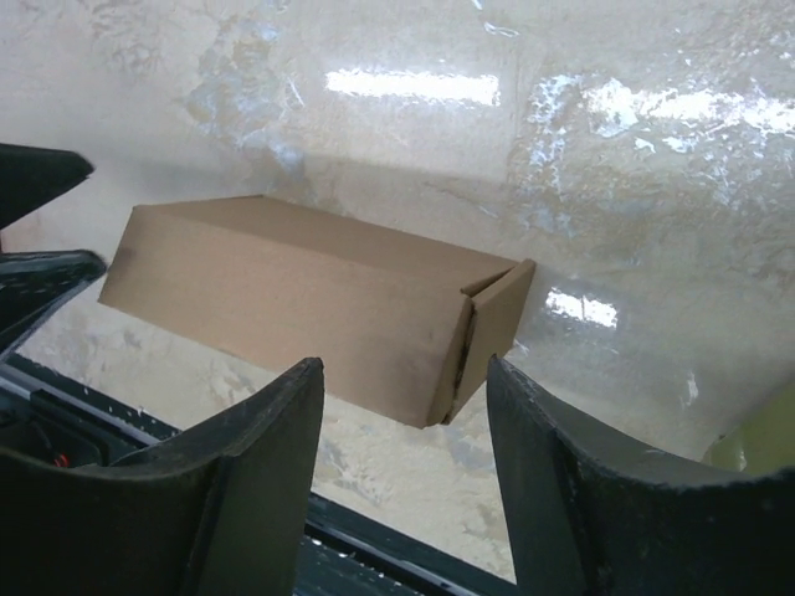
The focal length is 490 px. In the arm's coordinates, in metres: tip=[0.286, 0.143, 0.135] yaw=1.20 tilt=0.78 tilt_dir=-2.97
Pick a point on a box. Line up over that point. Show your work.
Box: pixel (271, 282)
Spot straight below the gripper: (432, 344)
Offset right in the image ~ -0.072 m
Offset up in the image ~ 0.015 m
Image right, in the arm's axes = (cos(yaw), sin(yaw)) = (cos(1.20), sin(1.20)) = (0.362, 0.932)
Image up, in the arm's axes = (-sin(yaw), cos(yaw)) = (-0.932, 0.362)
Move = offset right * image right + offset up * image up = -0.072 * (0.362, 0.932) + 0.015 * (-0.932, 0.362) = (-0.040, -0.062) m
Target = tip + move = (0.286, 0.143) + (-0.040, -0.062) = (0.246, 0.081) m
Distance to move = sqrt((-0.040)**2 + (-0.062)**2) = 0.074 m
Already lined up (within 0.02 m)? 0.074 >= 0.02, so no
